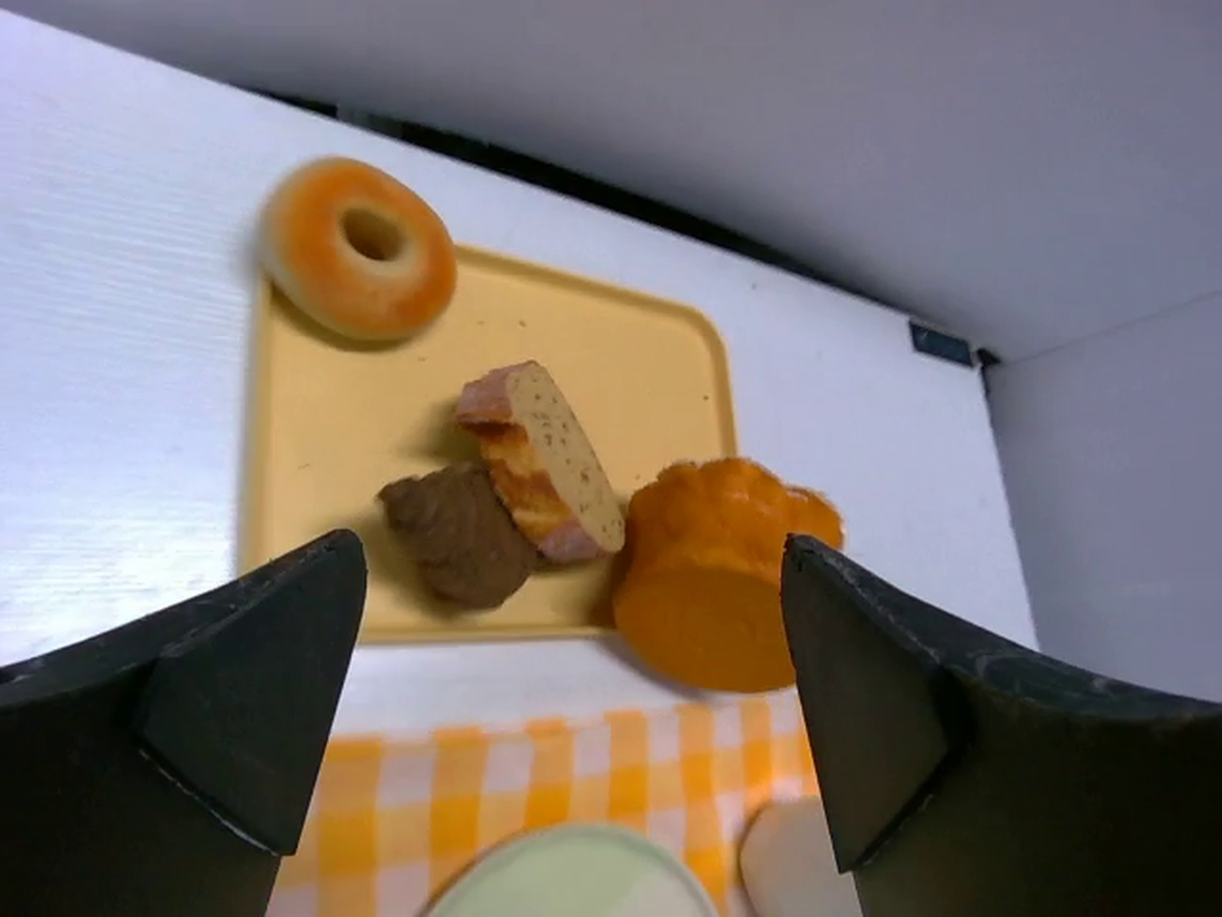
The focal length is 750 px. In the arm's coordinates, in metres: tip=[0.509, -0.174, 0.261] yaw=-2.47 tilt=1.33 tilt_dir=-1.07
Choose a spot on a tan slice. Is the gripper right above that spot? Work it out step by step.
Tan slice: at (548, 476)
Spot straight below the gripper: (279, 667)
Gap right in the image ~ 0.093 m
Gap up in the image ~ 0.090 m
Image right, in the arm's axes = (cos(yaw), sin(yaw)) = (cos(-2.47), sin(-2.47)) = (-0.783, -0.622)
Image up, in the arm's axes = (-sin(yaw), cos(yaw)) = (0.622, -0.783)
Move = gap right * image right + gap up * image up = 0.093 * (-0.783, -0.622) + 0.090 * (0.622, -0.783) = (-0.017, -0.128) m
Target = tip + move = (0.509, -0.174) + (-0.017, -0.128) = (0.492, -0.302) m
Distance to move = sqrt((-0.017)**2 + (-0.128)**2) = 0.129 m
Lined up (within 0.02 m)? 0.129 >= 0.02, so no
